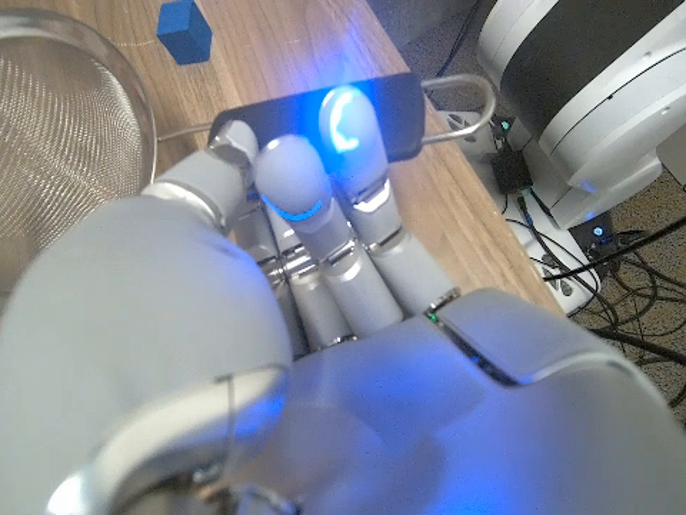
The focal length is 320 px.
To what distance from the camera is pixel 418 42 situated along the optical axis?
1043 millimetres

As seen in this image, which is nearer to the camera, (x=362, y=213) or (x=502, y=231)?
(x=362, y=213)

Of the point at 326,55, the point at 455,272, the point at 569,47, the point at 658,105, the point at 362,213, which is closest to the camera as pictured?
the point at 362,213

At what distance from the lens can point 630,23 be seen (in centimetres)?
32.1

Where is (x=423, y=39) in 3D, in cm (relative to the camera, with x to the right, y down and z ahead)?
(25.4, -63.6, 104.4)

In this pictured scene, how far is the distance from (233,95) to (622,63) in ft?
1.228

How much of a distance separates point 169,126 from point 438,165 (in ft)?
0.628

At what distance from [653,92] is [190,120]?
1.380ft

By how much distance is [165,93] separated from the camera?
0.786 feet

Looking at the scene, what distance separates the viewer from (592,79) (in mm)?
351

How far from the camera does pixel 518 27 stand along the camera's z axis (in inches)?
15.69

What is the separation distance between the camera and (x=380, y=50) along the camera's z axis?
0.705 ft

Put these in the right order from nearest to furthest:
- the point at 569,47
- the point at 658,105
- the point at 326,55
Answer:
the point at 326,55 < the point at 658,105 < the point at 569,47

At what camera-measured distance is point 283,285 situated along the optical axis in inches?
4.69

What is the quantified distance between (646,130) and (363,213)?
0.411 m

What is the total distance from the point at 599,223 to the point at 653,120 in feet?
1.783

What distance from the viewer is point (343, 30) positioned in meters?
0.224

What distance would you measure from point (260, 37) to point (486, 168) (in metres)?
0.696

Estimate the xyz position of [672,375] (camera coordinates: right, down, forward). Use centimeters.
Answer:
(79.5, 26.3, 80.7)

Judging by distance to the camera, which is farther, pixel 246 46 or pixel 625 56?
pixel 625 56

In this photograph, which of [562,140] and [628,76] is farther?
[562,140]

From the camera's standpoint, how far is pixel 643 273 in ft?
2.927

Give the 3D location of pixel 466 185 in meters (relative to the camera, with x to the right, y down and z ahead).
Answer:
(0.069, -0.037, 0.183)
